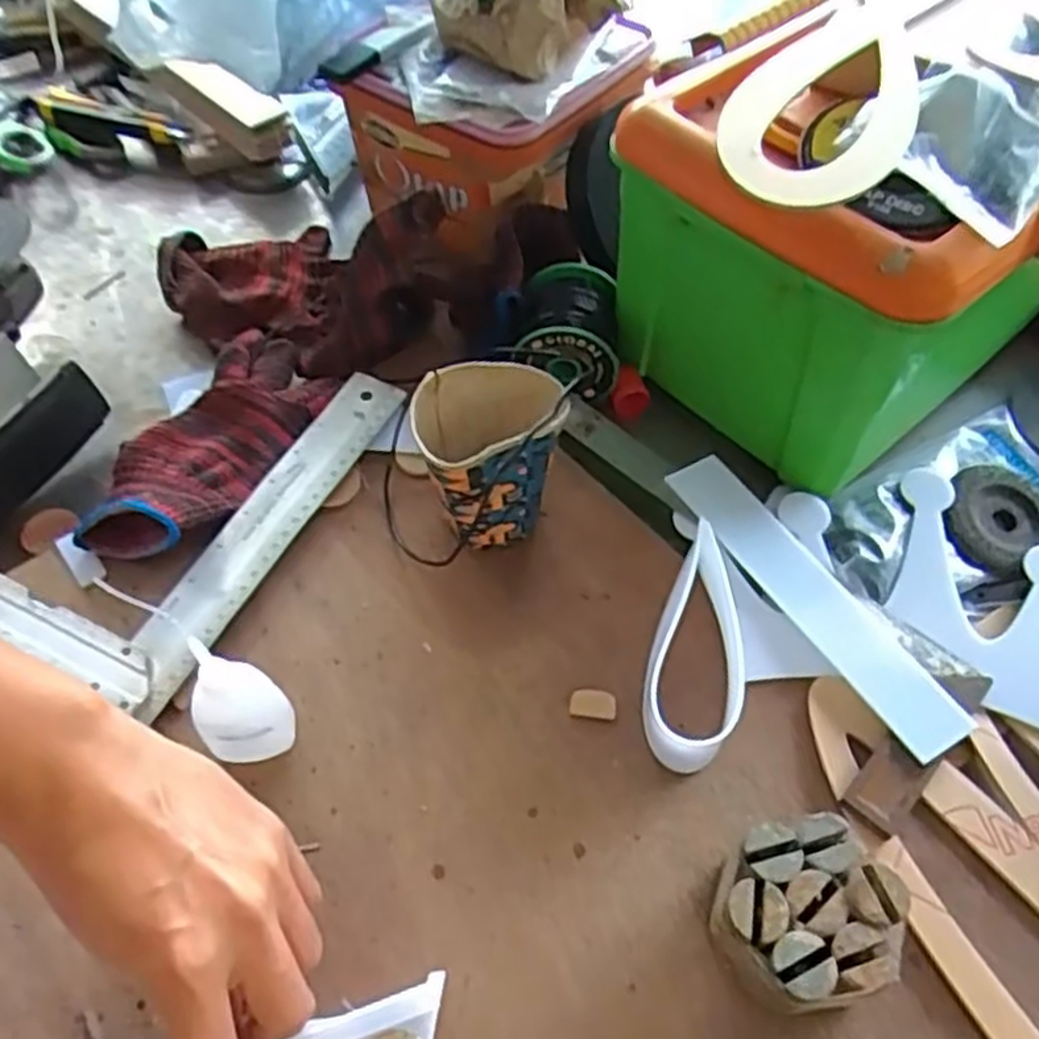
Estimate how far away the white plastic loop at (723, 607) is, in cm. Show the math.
Edge pixels: (707, 521), (675, 773)
Actual size ≈ 13.7 cm
Size in pixels = √((707 - 675)² + (773 - 521)²) = 254 px
Focal length ≈ 880 px
Distance from the camera = focal length · actual size / size in pixels = 880 · 13.7 / 254 = 47.5 cm
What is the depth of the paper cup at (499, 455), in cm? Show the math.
Edge pixels: (488, 361), (488, 548)
Actual size ≈ 10.6 cm
Size in pixels = 548 - 361 = 187 px
Distance from the camera = focal length · actual size / size in pixels = 880 · 10.6 / 187 = 49.9 cm
